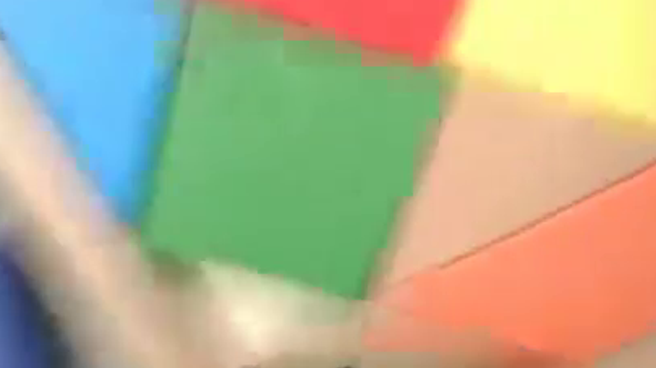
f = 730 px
Dragging the mouse pointer from the green square to the blue triangle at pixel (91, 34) in this image, which way would it move, left or right?
=> Left.
If I flick the blue triangle sideways toward whichever left-or-right border of the image is closest, does it go right or left?
=> Left.
